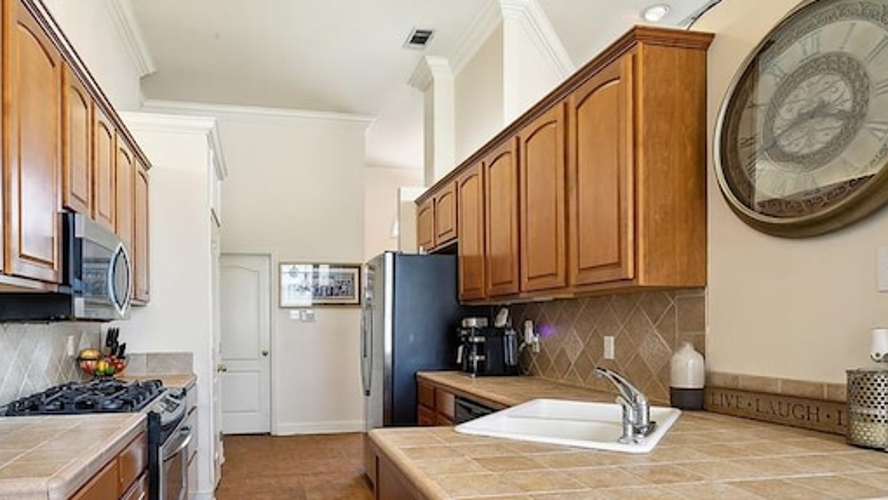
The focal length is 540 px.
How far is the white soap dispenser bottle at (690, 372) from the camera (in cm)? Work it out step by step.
Edge pixels: (687, 341), (687, 410)
True span ≈ 25.8 cm
Span in the image = 410 − 341 = 69 px
Depth = focal length × true span / span in the image = 540 × 25.8 / 69 = 201.9 cm
